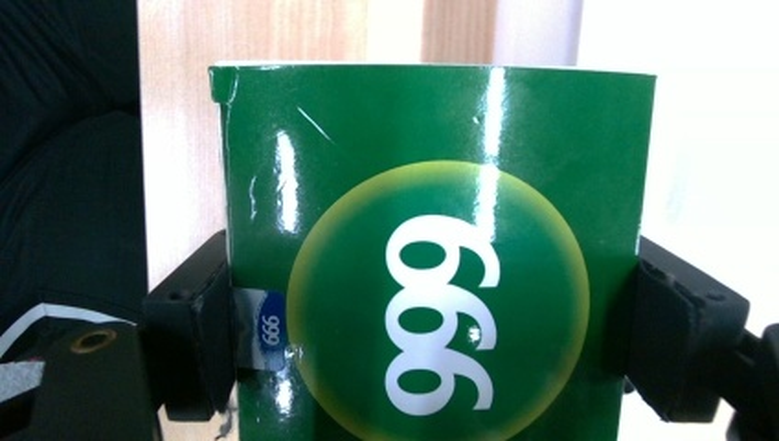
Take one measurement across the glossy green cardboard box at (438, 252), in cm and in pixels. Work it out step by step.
Real span ≈ 7.7 cm
Endpoints: (231, 251), (635, 253)
Span in pixels = sqrt((635 - 231)^2 + (253 - 251)^2) = 404 px
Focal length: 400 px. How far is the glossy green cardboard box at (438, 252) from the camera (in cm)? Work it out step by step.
Depth = focal length * real span / span in pixels = 400 * 7.7 / 404 = 7.6 cm
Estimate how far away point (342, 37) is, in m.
0.249
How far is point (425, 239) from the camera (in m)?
0.072
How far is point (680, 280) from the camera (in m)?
0.069
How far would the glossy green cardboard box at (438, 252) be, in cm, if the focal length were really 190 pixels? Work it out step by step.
Depth = focal length * real span / span in pixels = 190 * 7.7 / 404 = 3.6 cm
